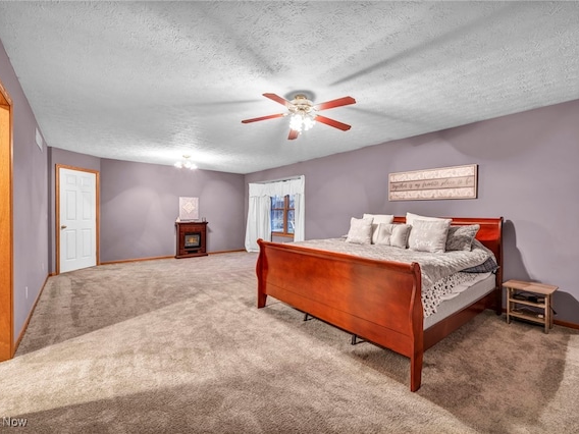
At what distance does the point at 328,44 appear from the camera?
2.00m

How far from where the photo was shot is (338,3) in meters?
1.63

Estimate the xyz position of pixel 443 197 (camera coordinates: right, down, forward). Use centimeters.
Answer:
(223, -29, 392)

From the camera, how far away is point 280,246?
128 inches

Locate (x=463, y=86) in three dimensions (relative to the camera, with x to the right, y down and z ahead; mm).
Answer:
(1684, -1266, 2629)

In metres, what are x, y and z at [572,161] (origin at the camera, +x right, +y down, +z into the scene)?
(3.03, -0.59, 2.88)

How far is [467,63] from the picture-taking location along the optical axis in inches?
88.6

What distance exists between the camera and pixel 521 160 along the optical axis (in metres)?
3.22

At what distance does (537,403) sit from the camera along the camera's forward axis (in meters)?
1.71

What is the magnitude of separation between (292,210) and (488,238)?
16.2ft

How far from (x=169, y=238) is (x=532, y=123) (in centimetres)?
737

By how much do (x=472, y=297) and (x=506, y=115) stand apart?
228 centimetres

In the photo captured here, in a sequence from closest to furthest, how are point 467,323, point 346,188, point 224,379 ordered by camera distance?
point 224,379, point 467,323, point 346,188

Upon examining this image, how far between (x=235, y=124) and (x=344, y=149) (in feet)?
7.50

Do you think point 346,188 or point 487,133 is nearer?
point 487,133

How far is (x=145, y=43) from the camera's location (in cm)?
204

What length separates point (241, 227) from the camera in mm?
8559

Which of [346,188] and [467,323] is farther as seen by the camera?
[346,188]

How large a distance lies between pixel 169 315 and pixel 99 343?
0.77 m

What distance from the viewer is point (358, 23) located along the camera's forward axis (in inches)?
70.6

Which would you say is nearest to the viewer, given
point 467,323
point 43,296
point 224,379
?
point 224,379

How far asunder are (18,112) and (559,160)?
18.2ft

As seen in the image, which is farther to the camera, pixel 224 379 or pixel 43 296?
pixel 43 296
